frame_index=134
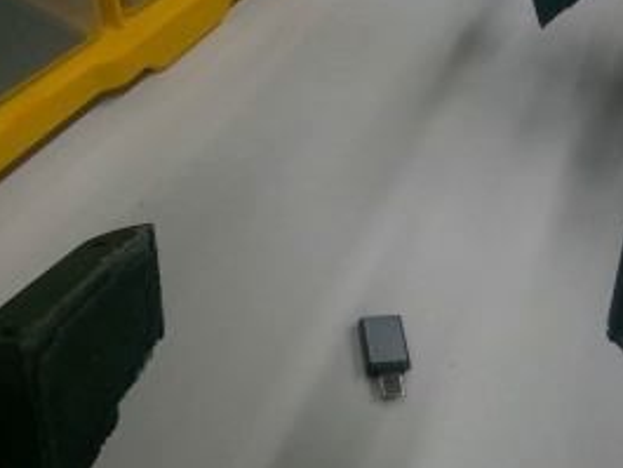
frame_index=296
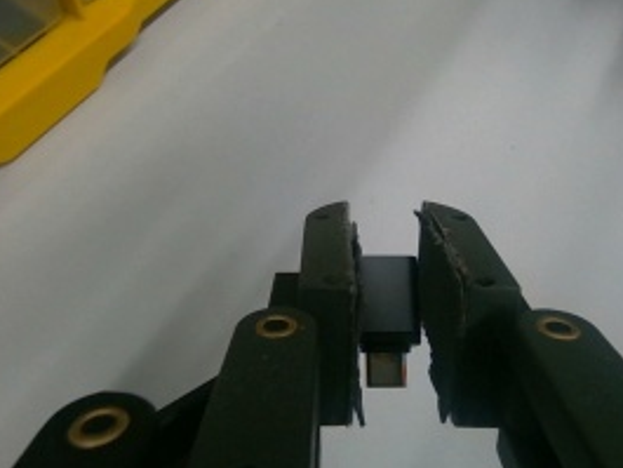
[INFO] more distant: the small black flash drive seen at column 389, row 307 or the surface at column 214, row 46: the surface at column 214, row 46
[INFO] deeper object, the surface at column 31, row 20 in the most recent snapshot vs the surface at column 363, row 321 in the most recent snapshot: the surface at column 31, row 20 in the most recent snapshot
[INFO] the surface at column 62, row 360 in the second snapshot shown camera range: 176 mm
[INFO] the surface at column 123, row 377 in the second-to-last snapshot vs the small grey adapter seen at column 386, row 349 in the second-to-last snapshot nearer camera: the surface at column 123, row 377 in the second-to-last snapshot
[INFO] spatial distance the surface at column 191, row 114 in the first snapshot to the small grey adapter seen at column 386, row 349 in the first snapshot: 132 mm
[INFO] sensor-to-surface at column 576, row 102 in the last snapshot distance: 244 mm
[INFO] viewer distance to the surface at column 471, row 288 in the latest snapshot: 73 mm
